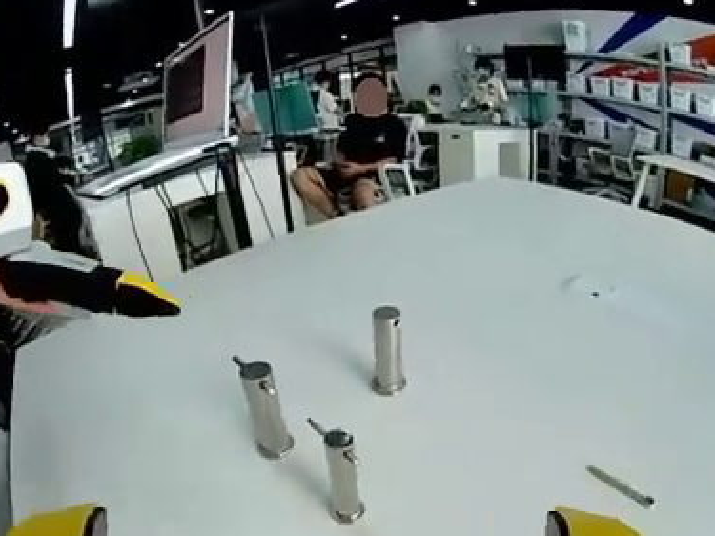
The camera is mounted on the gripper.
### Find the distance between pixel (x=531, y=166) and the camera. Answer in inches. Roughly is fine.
Close to 152 in.

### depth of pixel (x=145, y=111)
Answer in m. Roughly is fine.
I'd estimate 4.60 m.

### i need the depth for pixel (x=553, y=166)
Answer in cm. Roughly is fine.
Depth: 485 cm.

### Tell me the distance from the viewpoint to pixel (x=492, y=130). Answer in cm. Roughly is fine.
About 345 cm.

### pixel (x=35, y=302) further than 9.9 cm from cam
Yes

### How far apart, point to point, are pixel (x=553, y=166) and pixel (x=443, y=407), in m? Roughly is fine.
Around 5.46 m.

